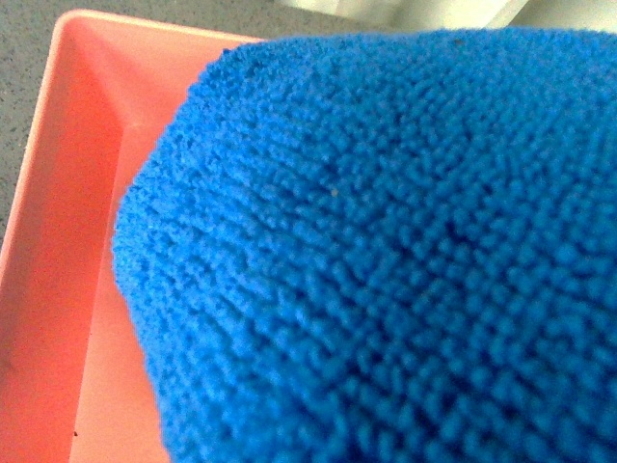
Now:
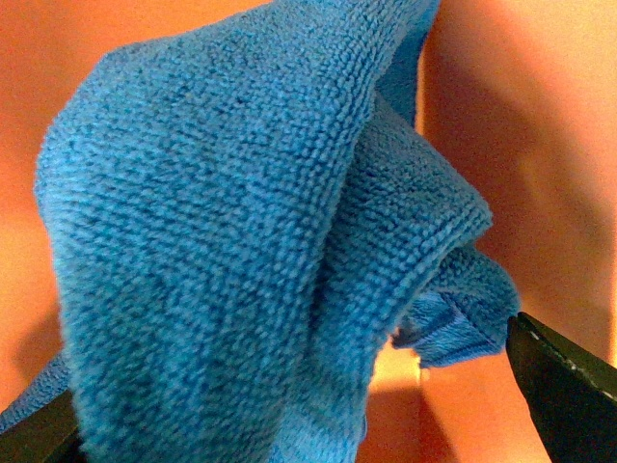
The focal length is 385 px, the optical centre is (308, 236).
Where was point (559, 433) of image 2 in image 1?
on the gripper
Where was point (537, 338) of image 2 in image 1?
on the gripper
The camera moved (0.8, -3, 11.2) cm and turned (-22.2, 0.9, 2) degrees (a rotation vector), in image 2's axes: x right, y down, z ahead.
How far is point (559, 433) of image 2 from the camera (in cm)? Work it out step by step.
In image 1: it moves with the camera, so can't triangulate
Depth by eye: about 8.1 cm
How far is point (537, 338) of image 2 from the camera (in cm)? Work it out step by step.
In image 1: it moves with the camera, so can't triangulate
Depth by eye: about 8.6 cm
